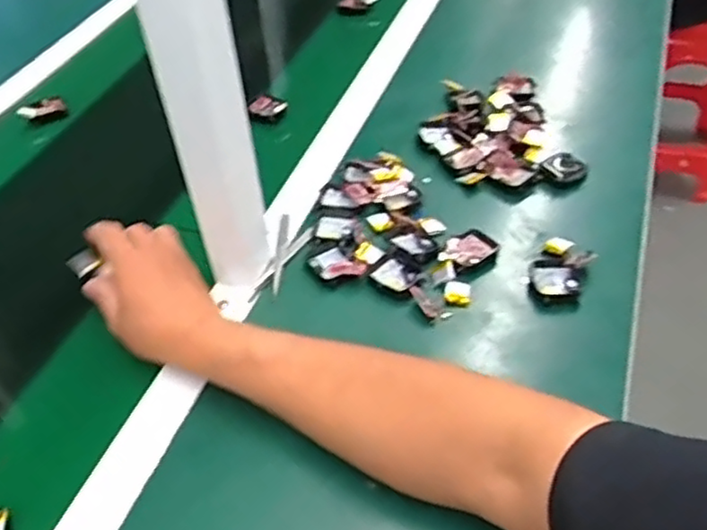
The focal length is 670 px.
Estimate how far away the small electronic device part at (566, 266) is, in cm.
55.2
